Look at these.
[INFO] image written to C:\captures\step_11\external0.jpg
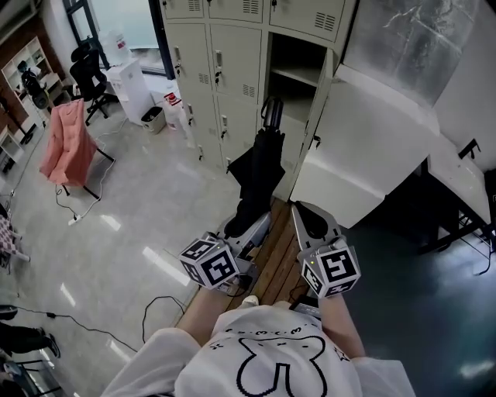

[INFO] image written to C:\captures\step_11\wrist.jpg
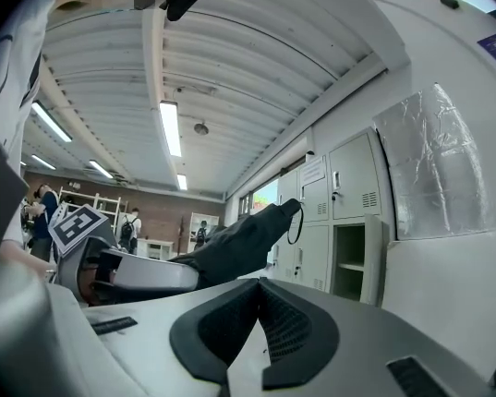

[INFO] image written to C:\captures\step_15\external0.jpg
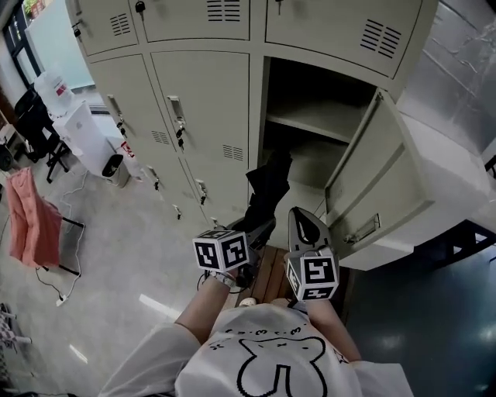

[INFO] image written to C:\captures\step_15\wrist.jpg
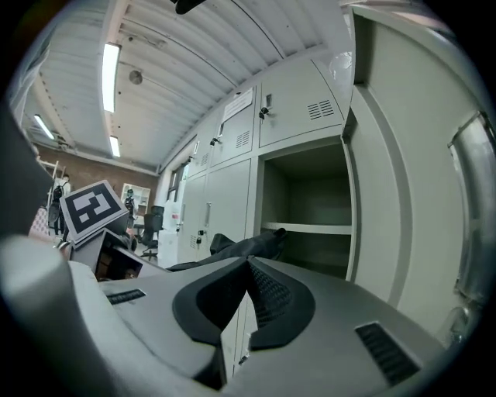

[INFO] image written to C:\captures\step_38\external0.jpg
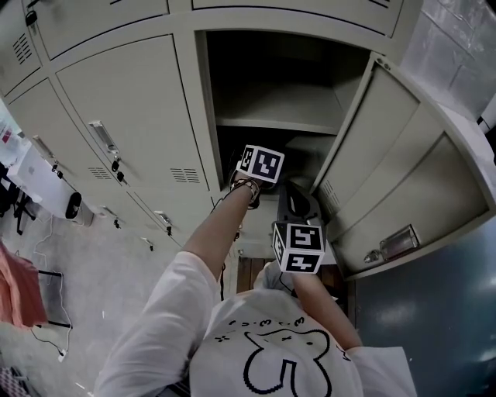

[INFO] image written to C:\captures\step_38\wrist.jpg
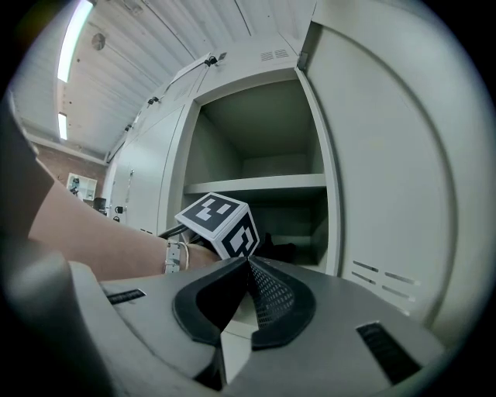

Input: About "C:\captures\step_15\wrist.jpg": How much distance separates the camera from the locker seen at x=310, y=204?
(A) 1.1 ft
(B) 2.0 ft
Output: (B) 2.0 ft
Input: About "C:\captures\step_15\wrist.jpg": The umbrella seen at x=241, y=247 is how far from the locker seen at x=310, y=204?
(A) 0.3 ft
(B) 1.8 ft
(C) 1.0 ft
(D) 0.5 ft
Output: (B) 1.8 ft
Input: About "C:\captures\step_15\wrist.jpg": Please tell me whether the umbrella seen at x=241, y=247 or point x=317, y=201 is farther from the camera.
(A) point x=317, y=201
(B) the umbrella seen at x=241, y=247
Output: (A) point x=317, y=201
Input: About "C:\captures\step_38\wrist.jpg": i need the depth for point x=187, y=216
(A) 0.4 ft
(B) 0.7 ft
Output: (A) 0.4 ft
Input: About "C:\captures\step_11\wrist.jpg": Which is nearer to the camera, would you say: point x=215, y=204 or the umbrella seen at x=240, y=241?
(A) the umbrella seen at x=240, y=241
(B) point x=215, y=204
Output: (A) the umbrella seen at x=240, y=241
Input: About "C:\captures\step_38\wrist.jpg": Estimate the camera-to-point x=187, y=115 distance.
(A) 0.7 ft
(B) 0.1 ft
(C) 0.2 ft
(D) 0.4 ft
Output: (A) 0.7 ft
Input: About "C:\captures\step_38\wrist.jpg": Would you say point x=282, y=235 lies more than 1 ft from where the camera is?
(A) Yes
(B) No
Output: (A) Yes
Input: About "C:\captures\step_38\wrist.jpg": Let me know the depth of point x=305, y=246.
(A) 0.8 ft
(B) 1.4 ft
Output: (B) 1.4 ft
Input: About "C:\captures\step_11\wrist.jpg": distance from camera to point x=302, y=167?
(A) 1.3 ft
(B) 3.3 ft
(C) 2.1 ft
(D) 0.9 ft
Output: (B) 3.3 ft
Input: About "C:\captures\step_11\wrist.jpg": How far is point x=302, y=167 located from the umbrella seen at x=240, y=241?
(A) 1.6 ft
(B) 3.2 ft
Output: (B) 3.2 ft
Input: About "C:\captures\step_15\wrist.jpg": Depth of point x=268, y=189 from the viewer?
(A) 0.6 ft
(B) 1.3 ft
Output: (B) 1.3 ft
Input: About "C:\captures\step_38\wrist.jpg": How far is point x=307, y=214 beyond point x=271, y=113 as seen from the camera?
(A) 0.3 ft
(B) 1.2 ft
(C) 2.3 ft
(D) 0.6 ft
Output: (D) 0.6 ft
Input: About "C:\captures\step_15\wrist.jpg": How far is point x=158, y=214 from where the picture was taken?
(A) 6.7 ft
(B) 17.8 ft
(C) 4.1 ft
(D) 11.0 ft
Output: (A) 6.7 ft
